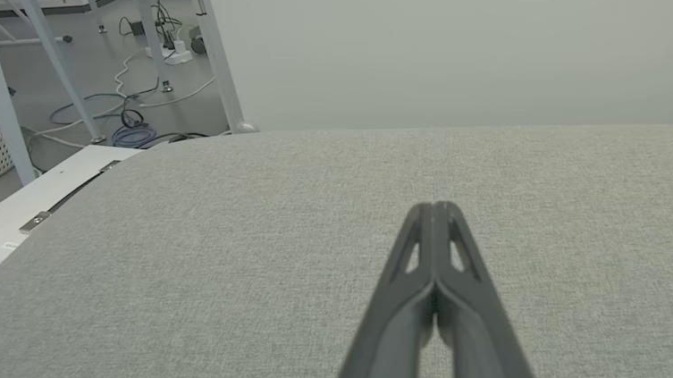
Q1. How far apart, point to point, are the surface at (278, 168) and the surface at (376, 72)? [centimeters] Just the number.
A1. 31.6

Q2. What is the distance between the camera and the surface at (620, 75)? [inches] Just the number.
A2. 22.4

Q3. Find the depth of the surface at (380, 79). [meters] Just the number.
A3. 0.672

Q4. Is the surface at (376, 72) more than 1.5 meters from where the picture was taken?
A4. no

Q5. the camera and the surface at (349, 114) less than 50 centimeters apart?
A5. no

